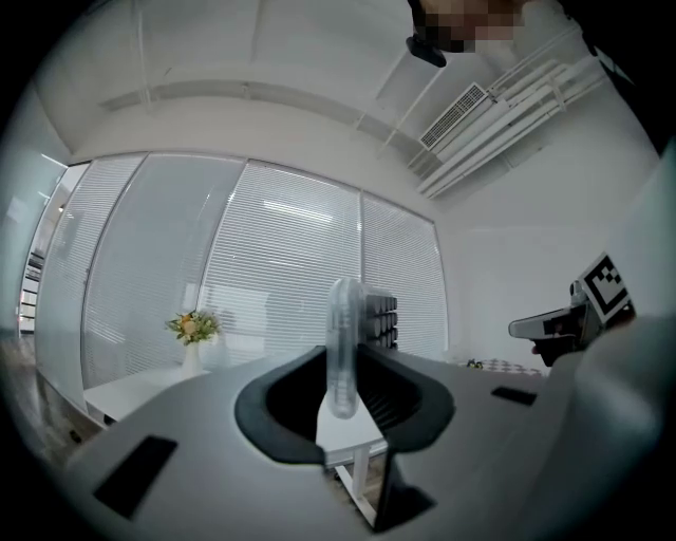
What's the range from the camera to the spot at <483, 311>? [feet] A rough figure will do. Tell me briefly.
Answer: The scene depth at the spot at <483, 311> is 4 feet.
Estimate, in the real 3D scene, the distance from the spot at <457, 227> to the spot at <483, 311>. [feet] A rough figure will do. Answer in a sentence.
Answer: The estimated distance from the spot at <483, 311> to the spot at <457, 227> is 3 feet.
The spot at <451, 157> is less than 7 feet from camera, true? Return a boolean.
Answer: true
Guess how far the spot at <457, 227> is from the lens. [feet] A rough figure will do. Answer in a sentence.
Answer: Judging by eye, the spot at <457, 227> is 5 feet from the camera.
